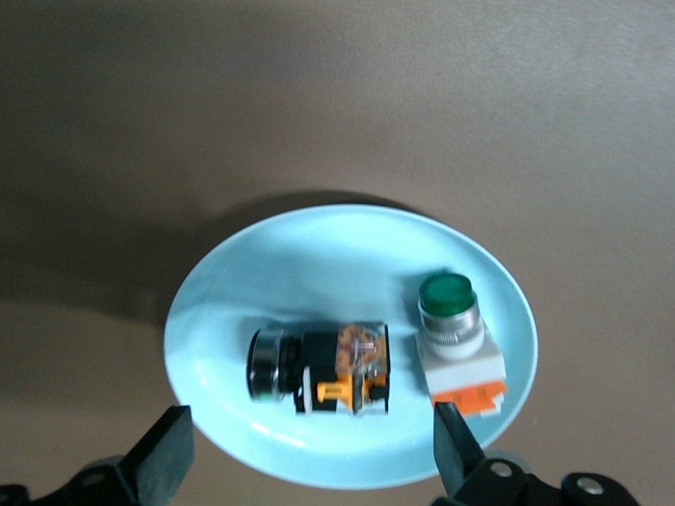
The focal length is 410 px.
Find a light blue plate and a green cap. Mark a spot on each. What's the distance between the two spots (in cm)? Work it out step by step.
Light blue plate: at (327, 263), depth ≈ 19.6 cm
Green cap: at (446, 294), depth ≈ 18.6 cm
Gap across the image ≈ 5.6 cm
Depth gap = 19.6 − 18.6 = 1.0 cm
Straight-line distance = √(gap across the image² + depth gap²) = √(5.6² + 1.0²) = 5.7 cm
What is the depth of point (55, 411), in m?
0.251
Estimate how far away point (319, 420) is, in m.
0.246
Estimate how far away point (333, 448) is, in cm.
25.7
